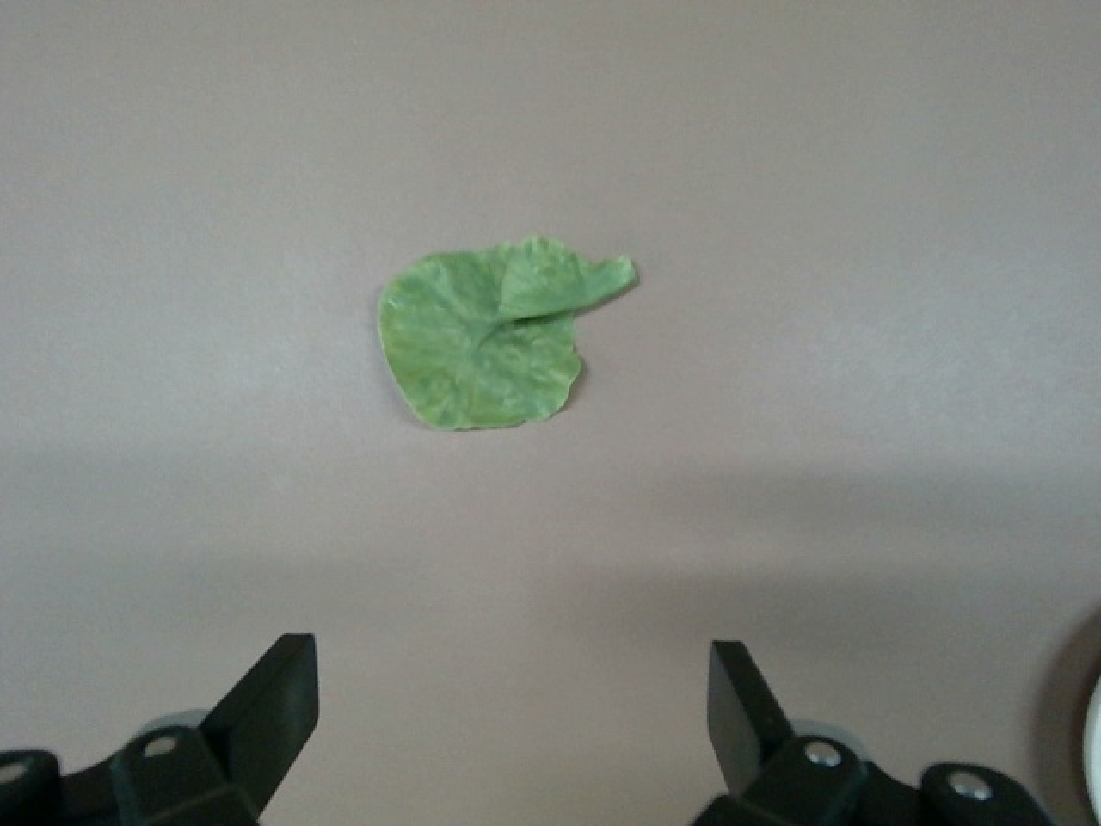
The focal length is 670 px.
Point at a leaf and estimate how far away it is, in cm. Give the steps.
Location: (491, 336)
Opposite edges: (499, 247), (527, 422)
Apparent span = √((527 - 499)² + (422 - 247)²) = 177 px
True span ≈ 10.0 cm
Depth = focal length · true span / apparent span = 670 · 10.0 / 177 = 37.9 cm
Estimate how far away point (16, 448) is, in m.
0.385
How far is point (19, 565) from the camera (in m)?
0.385
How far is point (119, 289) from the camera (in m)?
0.383
